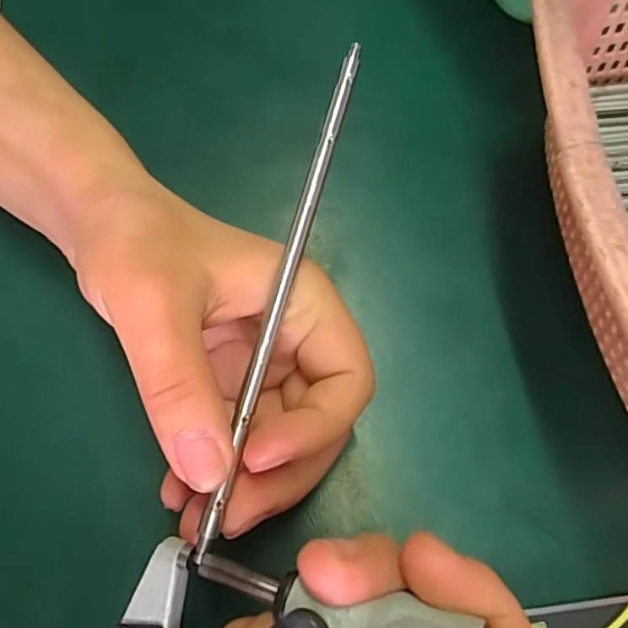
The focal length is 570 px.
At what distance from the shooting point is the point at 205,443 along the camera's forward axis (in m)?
0.150

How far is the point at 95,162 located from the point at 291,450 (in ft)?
0.368

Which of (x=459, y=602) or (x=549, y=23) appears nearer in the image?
(x=459, y=602)

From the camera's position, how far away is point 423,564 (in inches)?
4.91

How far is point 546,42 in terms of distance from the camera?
0.632ft

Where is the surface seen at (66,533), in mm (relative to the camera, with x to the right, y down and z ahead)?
(-91, 80, 208)

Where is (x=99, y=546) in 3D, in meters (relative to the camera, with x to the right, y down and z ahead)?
(-0.078, 0.084, 0.206)

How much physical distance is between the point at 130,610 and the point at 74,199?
0.122m

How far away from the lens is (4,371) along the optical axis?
229 millimetres

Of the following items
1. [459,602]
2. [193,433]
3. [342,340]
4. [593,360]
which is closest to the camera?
[459,602]

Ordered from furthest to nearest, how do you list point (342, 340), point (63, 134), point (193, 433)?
point (63, 134) > point (342, 340) > point (193, 433)

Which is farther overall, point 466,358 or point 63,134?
point 466,358

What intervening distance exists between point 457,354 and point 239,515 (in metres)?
0.118

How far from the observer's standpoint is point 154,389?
0.481ft

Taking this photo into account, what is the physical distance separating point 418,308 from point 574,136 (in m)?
0.091

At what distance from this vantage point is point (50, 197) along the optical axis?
0.191 meters

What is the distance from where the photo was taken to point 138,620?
153 mm

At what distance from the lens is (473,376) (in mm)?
229

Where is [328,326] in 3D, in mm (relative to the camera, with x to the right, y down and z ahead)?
(4, 4, 170)

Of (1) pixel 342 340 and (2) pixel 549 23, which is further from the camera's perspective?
(2) pixel 549 23

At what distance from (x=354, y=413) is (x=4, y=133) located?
0.518 ft

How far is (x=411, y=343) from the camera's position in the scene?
0.235 meters
